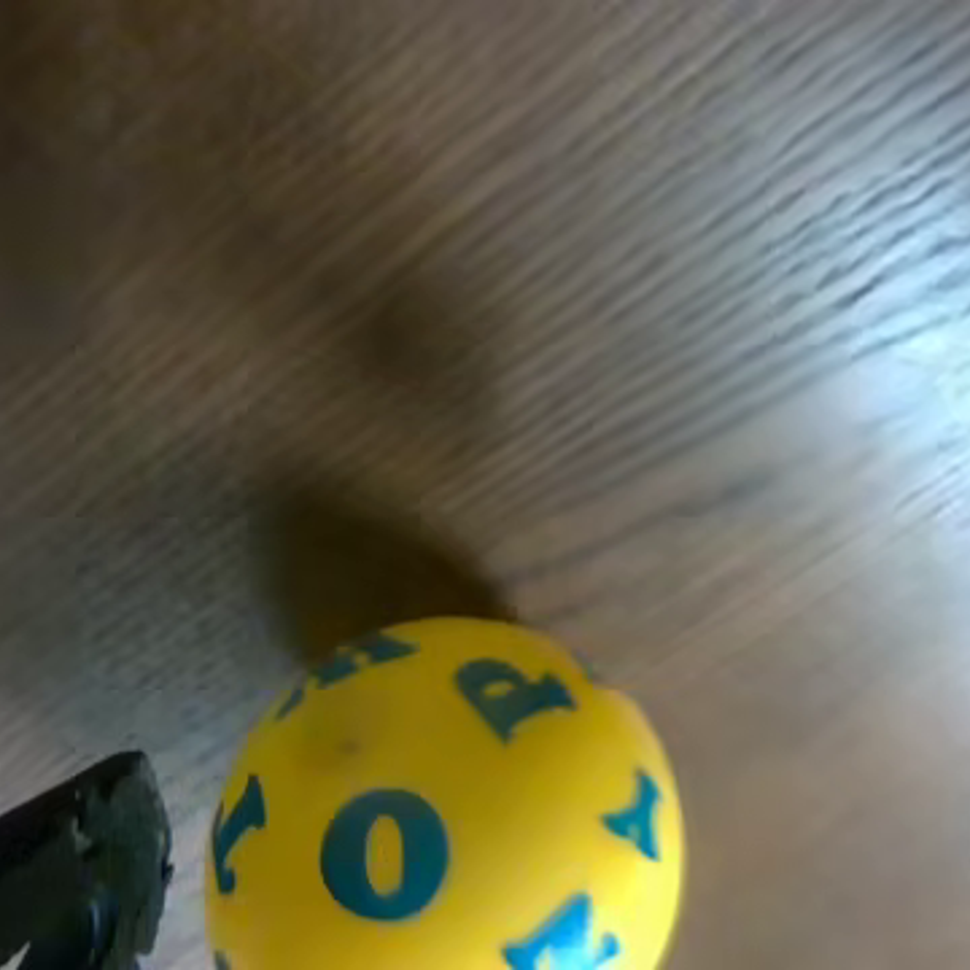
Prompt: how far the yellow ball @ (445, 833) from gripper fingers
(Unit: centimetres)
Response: 1.6 centimetres

